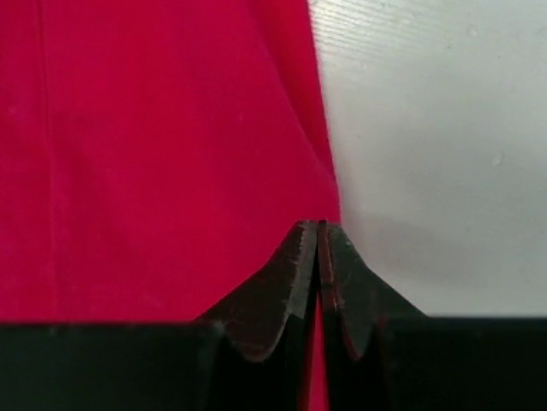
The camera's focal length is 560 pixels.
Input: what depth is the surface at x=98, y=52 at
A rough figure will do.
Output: Its depth is about 209 mm.
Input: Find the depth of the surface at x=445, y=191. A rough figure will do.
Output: 214 mm, roughly.
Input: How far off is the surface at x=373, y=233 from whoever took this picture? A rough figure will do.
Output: Maybe 220 mm.
